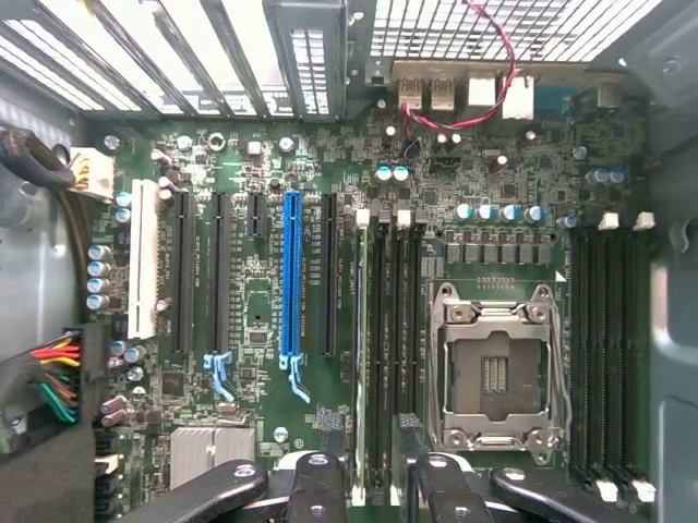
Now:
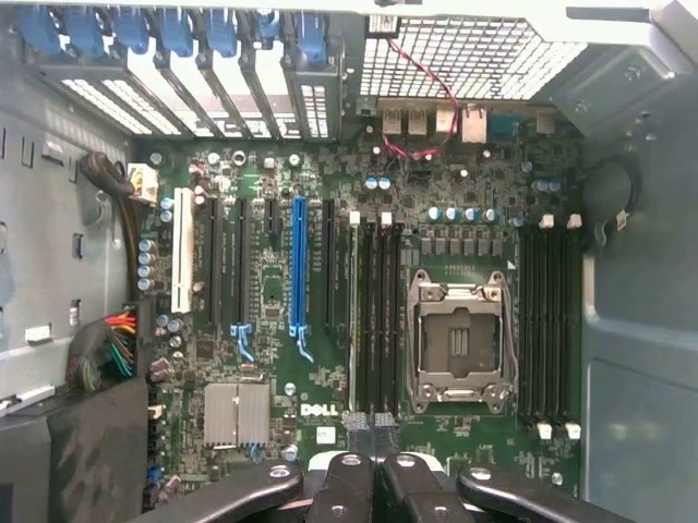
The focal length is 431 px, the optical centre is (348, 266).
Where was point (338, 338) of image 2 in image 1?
[342, 369]
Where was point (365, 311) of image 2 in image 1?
[376, 335]
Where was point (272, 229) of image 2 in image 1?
[257, 231]
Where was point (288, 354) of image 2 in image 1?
[278, 390]
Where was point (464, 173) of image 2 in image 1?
[501, 160]
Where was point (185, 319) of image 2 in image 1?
[149, 346]
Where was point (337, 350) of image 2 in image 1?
[340, 384]
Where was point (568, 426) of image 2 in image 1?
[637, 485]
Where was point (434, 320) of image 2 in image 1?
[464, 348]
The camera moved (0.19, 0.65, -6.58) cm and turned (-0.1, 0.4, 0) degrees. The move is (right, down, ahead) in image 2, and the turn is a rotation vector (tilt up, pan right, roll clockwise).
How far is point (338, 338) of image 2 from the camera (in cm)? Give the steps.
In image 1: (342, 369)
Lens distortion: small
With the camera's turn undone = (342, 369) rotated by (0.1, -0.4, 0) degrees = (339, 368)
Shift in y = 368 − 338 = 30 px
Pixels from centre = 368 − 266 = 102 px
Depth = (focal length × move down − pixels from centre × move ahead) / shift = (431 × 0.65 − 102 × (-6.58)) / 30 = (280.15 − (-671.16)) / 30 = 951.31 / 30 = 31.7 cm
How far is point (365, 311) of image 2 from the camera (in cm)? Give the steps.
In image 1: (376, 335)
Lens distortion: small
With the camera's turn undone = (376, 335) rotated by (0.1, -0.4, 0) degrees = (373, 334)
Shift in y = 334 − 311 = 23 px
Pixels from centre = 334 − 266 = 68 px
Depth = (focal length × move down − pixels from centre × move ahead) / shift = (431 × 0.65 − 68 × (-6.58)) / 23 = (280.15 − (-447.44)) / 23 = 727.59 / 23 = 31.6 cm
